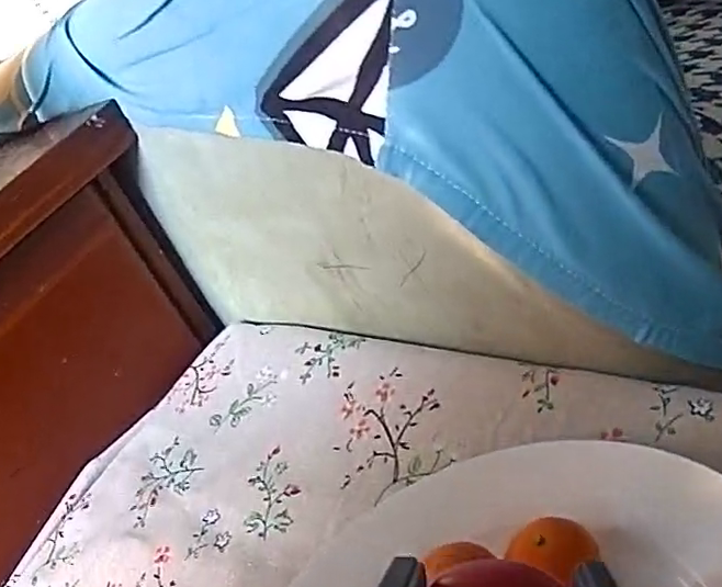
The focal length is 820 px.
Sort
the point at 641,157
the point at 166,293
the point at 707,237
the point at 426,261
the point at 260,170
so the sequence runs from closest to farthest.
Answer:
1. the point at 641,157
2. the point at 707,237
3. the point at 426,261
4. the point at 260,170
5. the point at 166,293

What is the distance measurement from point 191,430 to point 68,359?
0.086m

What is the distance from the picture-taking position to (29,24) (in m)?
0.631

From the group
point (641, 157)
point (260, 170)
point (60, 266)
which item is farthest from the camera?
point (60, 266)

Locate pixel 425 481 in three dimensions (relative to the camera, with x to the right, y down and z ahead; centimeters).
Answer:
(2.3, 6.9, 29.8)

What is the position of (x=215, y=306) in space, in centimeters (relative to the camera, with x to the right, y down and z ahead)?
(-9.2, 0.7, 51.4)

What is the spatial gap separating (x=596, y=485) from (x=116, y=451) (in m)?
0.300

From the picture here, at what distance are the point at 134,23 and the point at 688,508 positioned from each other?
322 mm

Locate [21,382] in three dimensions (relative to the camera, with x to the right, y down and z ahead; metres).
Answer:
(-0.192, 0.045, 0.431)

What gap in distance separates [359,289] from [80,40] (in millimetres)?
214

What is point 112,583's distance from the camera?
0.370 metres

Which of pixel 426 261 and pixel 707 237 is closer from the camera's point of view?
pixel 707 237

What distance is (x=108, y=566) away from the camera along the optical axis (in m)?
0.380

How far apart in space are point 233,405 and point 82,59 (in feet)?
0.695

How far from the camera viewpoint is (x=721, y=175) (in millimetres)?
325

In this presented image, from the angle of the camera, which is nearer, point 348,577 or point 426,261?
point 348,577

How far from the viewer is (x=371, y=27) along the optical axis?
27.4 cm

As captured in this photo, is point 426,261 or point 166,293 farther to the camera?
point 166,293

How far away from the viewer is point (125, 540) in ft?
1.274

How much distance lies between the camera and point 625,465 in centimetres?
25.7

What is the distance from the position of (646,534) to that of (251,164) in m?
0.241

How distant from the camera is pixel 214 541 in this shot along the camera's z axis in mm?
357

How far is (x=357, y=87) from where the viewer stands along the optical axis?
29.5 cm
